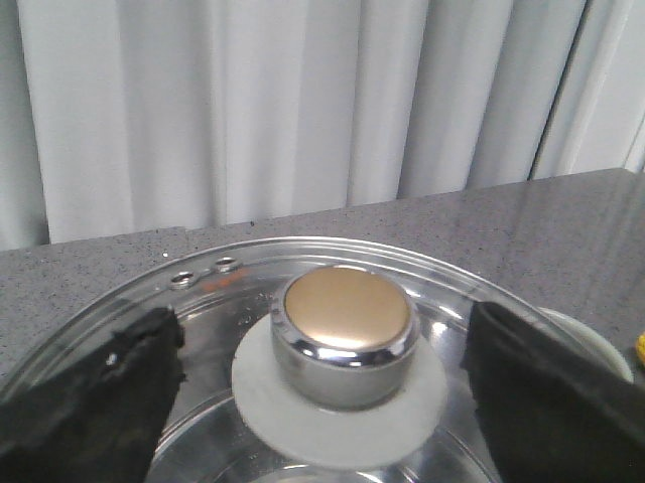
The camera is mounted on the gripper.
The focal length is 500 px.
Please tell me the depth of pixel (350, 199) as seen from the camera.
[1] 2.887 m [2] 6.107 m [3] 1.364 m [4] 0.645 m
4
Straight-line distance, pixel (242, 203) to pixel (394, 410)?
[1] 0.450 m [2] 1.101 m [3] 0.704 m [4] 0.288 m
1
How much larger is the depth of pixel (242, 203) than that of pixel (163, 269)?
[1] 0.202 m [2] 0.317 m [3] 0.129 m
2
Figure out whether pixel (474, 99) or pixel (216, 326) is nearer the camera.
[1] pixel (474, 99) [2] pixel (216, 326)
2
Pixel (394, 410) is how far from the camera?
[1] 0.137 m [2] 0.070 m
1
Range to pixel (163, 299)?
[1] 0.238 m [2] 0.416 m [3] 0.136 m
1
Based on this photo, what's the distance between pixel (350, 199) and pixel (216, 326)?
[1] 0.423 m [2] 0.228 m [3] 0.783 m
1
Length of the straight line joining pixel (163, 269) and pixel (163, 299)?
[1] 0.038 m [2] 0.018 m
2
